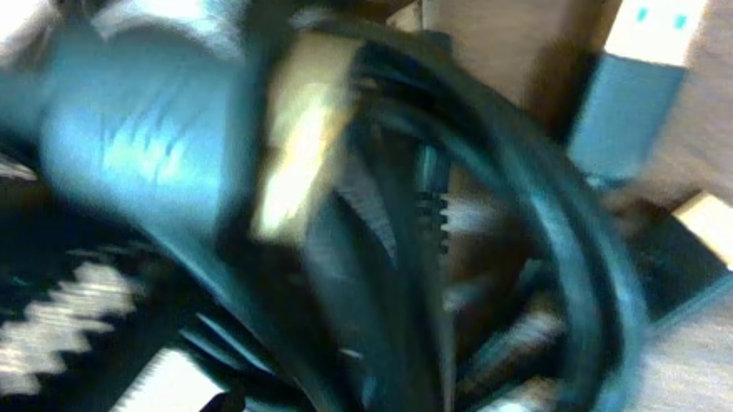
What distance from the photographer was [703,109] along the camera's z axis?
86mm

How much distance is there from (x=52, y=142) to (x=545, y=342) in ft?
0.303

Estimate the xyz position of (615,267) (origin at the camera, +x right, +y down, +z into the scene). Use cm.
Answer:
(3.7, 0.9, 8.2)

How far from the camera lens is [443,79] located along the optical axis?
0.083 metres

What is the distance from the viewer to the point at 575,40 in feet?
0.300

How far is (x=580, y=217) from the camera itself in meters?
0.082

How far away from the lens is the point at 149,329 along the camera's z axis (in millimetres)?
98

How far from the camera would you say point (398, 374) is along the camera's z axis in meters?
0.084

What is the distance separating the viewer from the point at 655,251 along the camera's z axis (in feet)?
0.305

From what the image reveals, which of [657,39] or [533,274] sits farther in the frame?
[533,274]

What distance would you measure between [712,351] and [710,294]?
14mm

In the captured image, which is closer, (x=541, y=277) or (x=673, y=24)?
(x=673, y=24)

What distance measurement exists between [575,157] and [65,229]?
0.083 meters

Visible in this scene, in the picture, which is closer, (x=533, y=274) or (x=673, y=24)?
(x=673, y=24)

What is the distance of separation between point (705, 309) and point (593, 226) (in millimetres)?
31

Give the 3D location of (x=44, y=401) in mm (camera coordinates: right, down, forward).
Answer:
(-54, 33, 86)

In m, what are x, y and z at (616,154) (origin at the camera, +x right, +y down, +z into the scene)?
(0.040, -0.008, 0.091)

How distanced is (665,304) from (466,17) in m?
0.060

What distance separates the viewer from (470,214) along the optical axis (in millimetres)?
109

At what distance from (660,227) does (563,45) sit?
3.4cm

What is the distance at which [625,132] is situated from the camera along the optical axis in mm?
89
